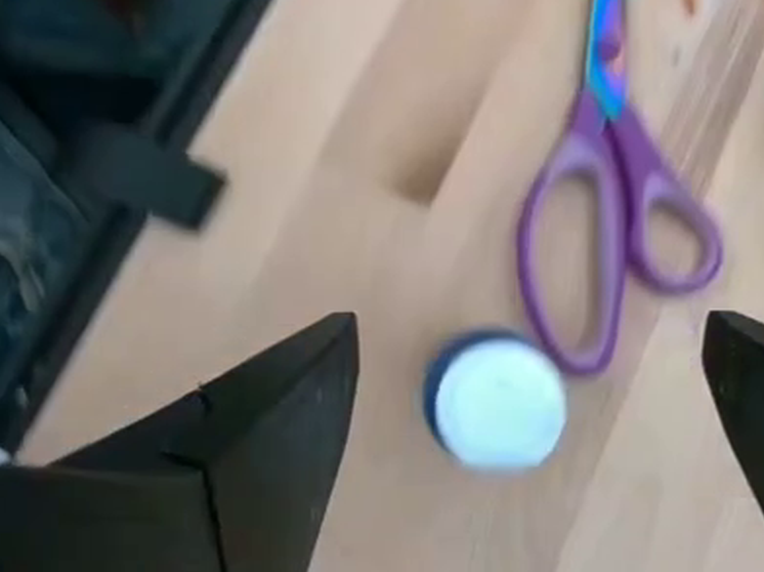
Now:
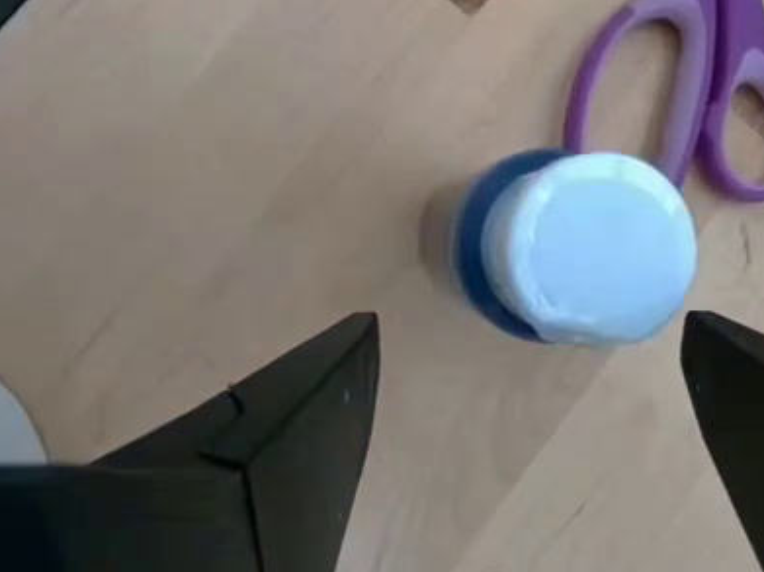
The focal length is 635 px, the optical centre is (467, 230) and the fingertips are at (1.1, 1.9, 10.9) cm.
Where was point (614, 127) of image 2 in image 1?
[559, 265]
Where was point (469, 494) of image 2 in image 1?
out of view
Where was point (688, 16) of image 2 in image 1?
[593, 165]
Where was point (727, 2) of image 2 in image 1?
[622, 145]
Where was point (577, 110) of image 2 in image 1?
[524, 264]
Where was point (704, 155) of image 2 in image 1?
[638, 266]
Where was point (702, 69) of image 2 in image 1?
[615, 203]
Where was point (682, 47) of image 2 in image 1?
[596, 189]
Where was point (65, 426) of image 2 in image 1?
out of view
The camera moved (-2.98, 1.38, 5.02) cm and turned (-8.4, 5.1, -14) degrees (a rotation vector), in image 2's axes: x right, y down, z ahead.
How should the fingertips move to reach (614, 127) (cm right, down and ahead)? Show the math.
In image 1: (559, 265)
Lens distortion: small
Corrected for the turn = (559, 265) rotated by (8.4, -5.1, 14) degrees = (503, 187)
Shift in x = 503 - 614 = -111 px
Pixels from centre = 503 - 467 = 36 px
Depth = (focal length · move right - pixels from centre · move ahead) / shift = (635 · (-2.98) - 36 · 5.02) / (-111) = (-1892.3 - 180.72) / (-111) = -2073.02 / (-111) = 18.7 cm
Right of the camera = (x - centre x) · depth / focal length = (614 - 467) · 18.7 / 635 = 4.3 cm
Down from the camera = (y - centre y) · depth / focal length = (127 - 230) · 18.7 / 635 = -3.0 cm
From the fingertips = (right, down, depth) - fingertips = (4.3, -3.0, 18.7) - (1.1, 1.9, 10.9) = (3.2, -4.9, 7.8) cm
Between the fingers? no
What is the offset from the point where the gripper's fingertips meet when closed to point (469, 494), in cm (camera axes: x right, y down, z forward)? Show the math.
In image 1: out of view, so can't triangulate
Depth by eye ≈ 18.5 cm
Right of the camera = (x - centre x) · depth / focal length = (469 - 467) · 18.5 / 635 = 0.1 cm
Down from the camera = (y - centre y) · depth / focal length = (494 - 230) · 18.5 / 635 = 7.7 cm
From the fingertips = (right, down, depth) - fingertips = (0.1, 7.7, 18.5) - (1.1, 1.9, 10.9) = (-1.0, 5.8, 7.6) cm
Between the fingers? no
